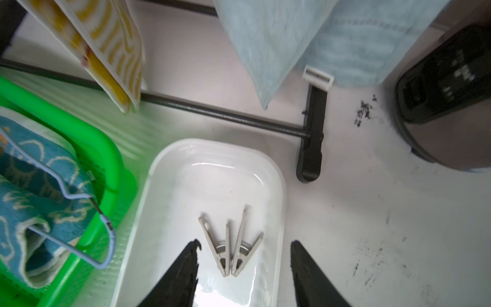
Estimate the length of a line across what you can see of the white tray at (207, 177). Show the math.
True size: about 16.2 cm
Opposite edges: (135, 221), (282, 236)
Size in pixels = sqrt((282 - 135)^2 + (236 - 221)^2) = 148 px
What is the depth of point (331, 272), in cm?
24.1
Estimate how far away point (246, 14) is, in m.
0.19
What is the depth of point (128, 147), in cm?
27.4
